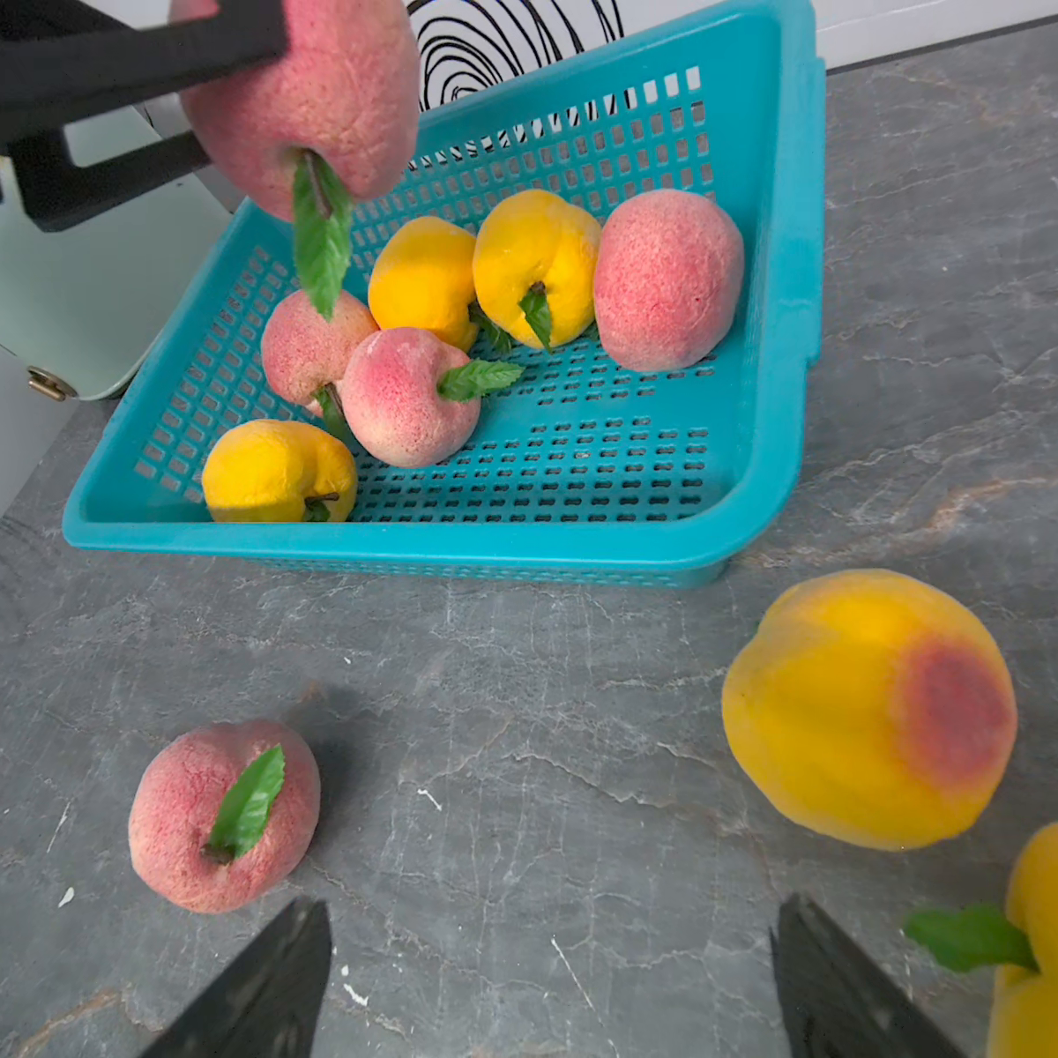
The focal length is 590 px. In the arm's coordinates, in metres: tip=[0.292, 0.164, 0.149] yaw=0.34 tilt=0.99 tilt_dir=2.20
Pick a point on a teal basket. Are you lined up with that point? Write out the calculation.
Teal basket: at (619, 475)
Spot straight below the gripper: (718, 854)
Gap right in the image ≈ -0.031 m
Gap up in the image ≈ 0.158 m
Image right, in the arm's axes = (cos(yaw), sin(yaw)) = (cos(0.34), sin(0.34)) = (0.943, 0.333)
Image up, in the arm's axes = (-sin(yaw), cos(yaw)) = (-0.333, 0.943)
Move = gap right × image right + gap up × image up = -0.031 × (0.943, 0.333) + 0.158 × (-0.333, 0.943) = (-0.082, 0.139) m
New position = tip + move = (0.292, 0.164) + (-0.082, 0.139) = (0.210, 0.303) m
Length of the move = √((-0.082)² + 0.139²) = 0.161 m
Lined up (within 0.02 m)? 0.161 ≥ 0.02, so no
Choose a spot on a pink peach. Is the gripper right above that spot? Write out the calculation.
Pink peach: at (202, 762)
Spot straight below the gripper: (718, 854)
Gap right in the image ≈ -0.194 m
Gap up in the image ≈ 0.030 m
Image right, in the arm's axes = (cos(yaw), sin(yaw)) = (cos(0.34), sin(0.34)) = (0.943, 0.333)
Image up, in the arm's axes = (-sin(yaw), cos(yaw)) = (-0.333, 0.943)
Move = gap right × image right + gap up × image up = -0.194 × (0.943, 0.333) + 0.030 × (-0.333, 0.943) = (-0.193, -0.036) m
New position = tip + move = (0.292, 0.164) + (-0.193, -0.036) = (0.099, 0.128) m
Length of the move = √((-0.193)² + (-0.036)²) = 0.196 m
Lined up (within 0.02 m)? 0.196 ≥ 0.02, so no
